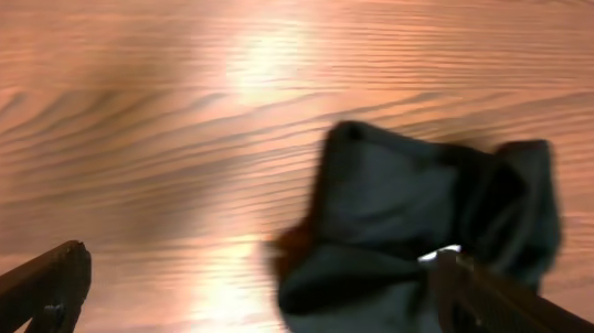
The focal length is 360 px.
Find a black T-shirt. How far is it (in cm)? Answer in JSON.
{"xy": [416, 224], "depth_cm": 31.6}
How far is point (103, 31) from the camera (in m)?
0.26
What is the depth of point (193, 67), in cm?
27.5
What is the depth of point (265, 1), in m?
0.28
